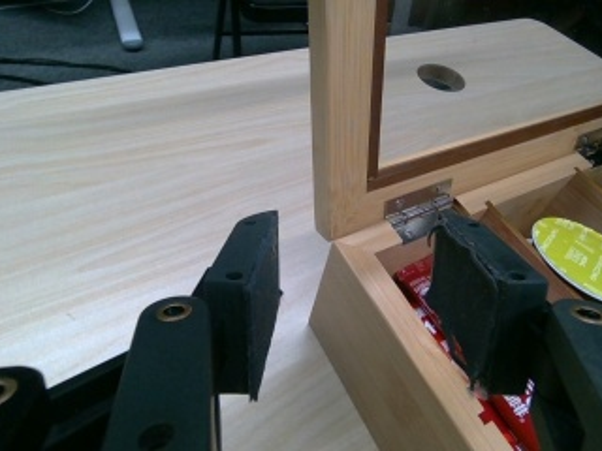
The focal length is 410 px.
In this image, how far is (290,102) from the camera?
345 mm

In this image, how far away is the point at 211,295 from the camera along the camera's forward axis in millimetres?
76

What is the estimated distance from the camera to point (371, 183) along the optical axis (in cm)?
16.3

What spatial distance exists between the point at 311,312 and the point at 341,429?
5.6 cm

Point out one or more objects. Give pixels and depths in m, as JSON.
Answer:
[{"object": "hinge", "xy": [414, 205], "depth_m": 0.179}]

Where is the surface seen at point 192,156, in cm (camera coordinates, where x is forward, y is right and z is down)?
(28.9, -7.5, -4.8)

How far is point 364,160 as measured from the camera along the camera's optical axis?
154 millimetres

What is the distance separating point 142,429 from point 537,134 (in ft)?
0.720

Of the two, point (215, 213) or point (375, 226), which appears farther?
point (215, 213)

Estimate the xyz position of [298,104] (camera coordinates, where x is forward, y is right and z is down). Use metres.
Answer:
(0.344, -0.002, -0.102)

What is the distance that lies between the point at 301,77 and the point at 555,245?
0.877 feet

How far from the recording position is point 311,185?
28.6 centimetres

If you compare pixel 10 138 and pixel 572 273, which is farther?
pixel 10 138

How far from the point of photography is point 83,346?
19.9 cm

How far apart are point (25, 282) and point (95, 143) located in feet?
0.361

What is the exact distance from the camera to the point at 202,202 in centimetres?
26.4

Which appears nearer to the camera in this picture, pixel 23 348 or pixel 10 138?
pixel 23 348

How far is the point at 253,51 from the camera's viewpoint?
1.574m
